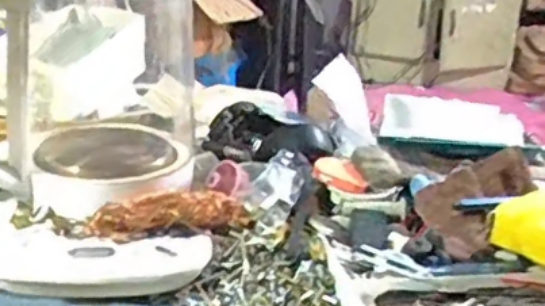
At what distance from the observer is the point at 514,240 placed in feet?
1.802

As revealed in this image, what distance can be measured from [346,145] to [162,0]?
20.9 cm

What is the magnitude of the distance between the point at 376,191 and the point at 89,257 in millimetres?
225

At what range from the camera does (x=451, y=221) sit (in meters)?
0.577

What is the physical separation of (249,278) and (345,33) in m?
2.266

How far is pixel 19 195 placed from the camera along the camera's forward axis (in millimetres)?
577

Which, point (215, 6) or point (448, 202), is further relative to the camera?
point (215, 6)

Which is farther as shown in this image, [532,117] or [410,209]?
[532,117]

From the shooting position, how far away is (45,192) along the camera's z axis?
574 millimetres

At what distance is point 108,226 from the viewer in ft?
1.819

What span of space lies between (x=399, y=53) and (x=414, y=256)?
7.650ft

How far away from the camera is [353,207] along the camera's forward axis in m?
0.600

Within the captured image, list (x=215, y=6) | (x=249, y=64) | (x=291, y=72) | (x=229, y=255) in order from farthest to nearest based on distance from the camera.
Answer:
(x=291, y=72) → (x=249, y=64) → (x=215, y=6) → (x=229, y=255)

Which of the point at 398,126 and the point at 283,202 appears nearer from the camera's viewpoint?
the point at 283,202

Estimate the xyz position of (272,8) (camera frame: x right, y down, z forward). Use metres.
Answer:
(0.000, -0.456, 2.425)

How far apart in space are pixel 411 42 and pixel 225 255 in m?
2.307

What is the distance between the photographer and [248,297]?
0.535 metres

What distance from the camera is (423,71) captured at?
9.382ft

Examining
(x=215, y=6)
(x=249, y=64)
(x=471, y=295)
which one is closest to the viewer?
(x=471, y=295)

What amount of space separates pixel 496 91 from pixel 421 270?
2.449 m

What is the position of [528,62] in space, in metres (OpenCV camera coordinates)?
(0.931, -0.328, 2.824)

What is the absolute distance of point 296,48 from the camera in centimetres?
263.5

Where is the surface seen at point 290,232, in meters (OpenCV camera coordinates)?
(0.013, 0.060, 0.583)
